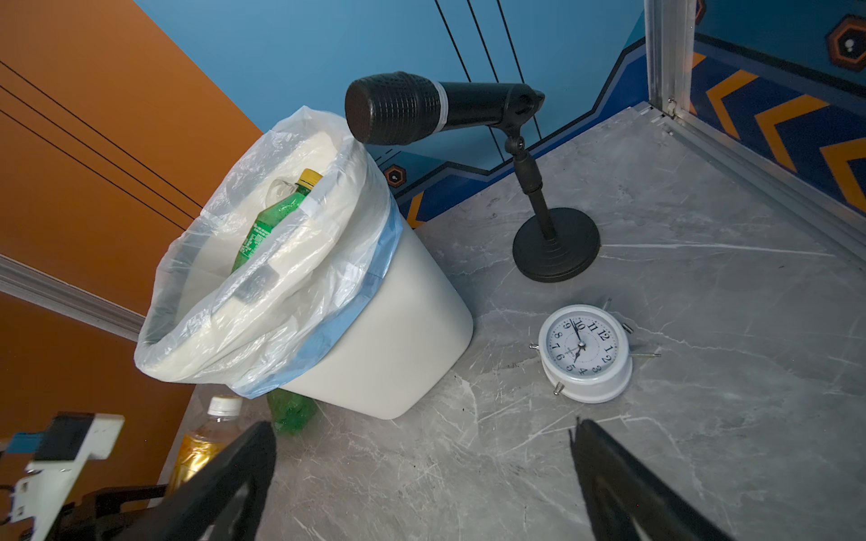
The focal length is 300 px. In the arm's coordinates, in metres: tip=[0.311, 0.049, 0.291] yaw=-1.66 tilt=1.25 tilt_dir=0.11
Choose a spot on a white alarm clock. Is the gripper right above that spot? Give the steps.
White alarm clock: at (582, 336)
Spot straight below the gripper: (584, 510)
Gap right in the image ~ 0.049 m
Gap up in the image ~ 0.131 m
Image right, in the arm's axes = (cos(yaw), sin(yaw)) = (cos(-1.66), sin(-1.66)) = (-0.089, -0.996)
Image up, in the arm's axes = (-sin(yaw), cos(yaw)) = (0.996, -0.089)
Move = gap right * image right + gap up * image up = 0.049 * (-0.089, -0.996) + 0.131 * (0.996, -0.089) = (0.126, -0.060) m
Goal = tip + move = (0.311, 0.049) + (0.126, -0.060) = (0.437, -0.011) m
Length of the move = sqrt(0.126**2 + (-0.060)**2) = 0.140 m
Lined up (within 0.02 m)? 0.140 >= 0.02, so no
